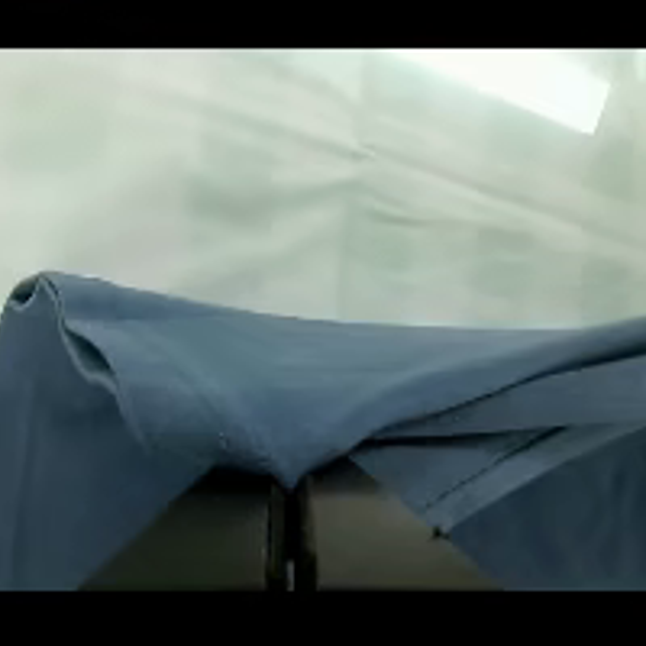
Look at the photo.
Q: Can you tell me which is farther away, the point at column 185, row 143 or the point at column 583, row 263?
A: The point at column 583, row 263 lies farther out.
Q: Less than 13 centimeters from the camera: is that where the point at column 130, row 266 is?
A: no
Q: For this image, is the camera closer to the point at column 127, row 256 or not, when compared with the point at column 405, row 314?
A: yes
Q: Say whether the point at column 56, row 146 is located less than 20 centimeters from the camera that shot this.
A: no
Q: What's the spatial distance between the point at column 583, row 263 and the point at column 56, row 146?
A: The distance is about 27.2 centimeters.
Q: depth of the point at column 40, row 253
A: I'd say 29.4 centimeters.
